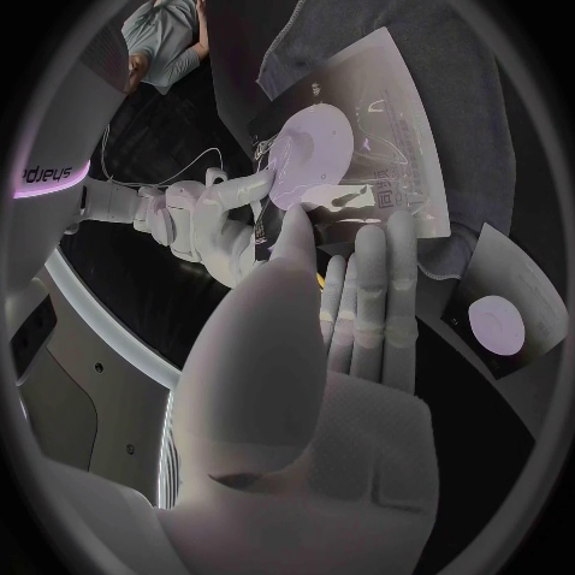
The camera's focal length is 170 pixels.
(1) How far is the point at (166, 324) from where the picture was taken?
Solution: That's 47 inches.
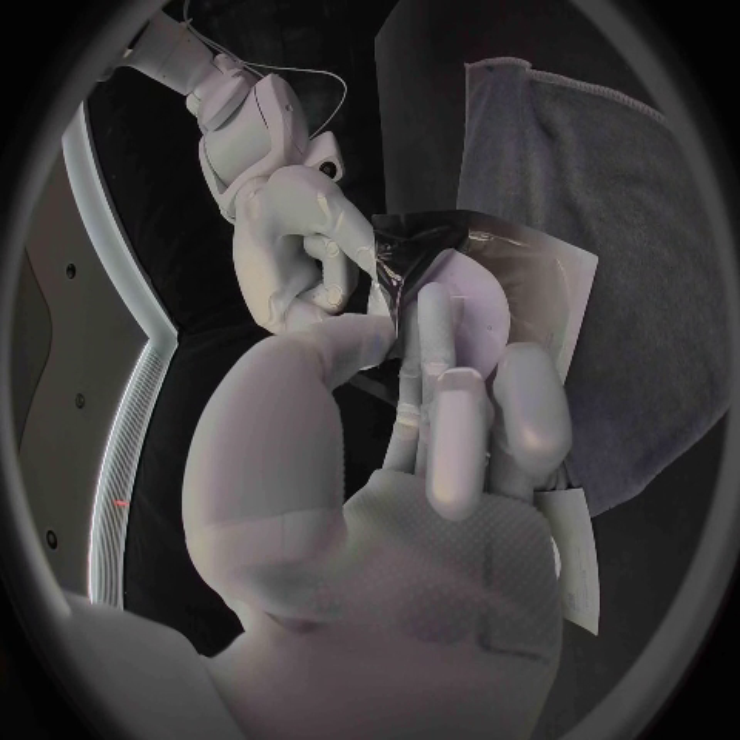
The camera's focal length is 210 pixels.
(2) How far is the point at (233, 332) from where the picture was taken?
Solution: That's 45 inches.
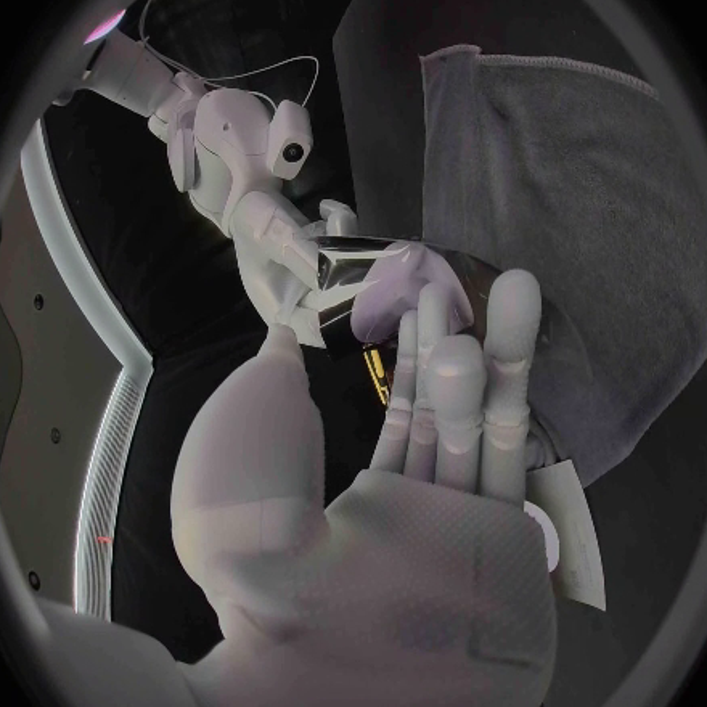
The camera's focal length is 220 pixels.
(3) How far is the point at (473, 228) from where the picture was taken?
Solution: That's 7 inches.
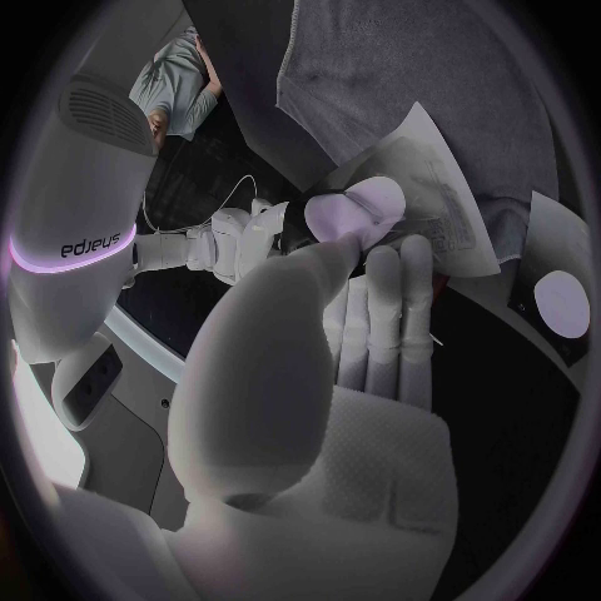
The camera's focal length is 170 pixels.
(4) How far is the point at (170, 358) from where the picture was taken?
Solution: That's 47 inches.
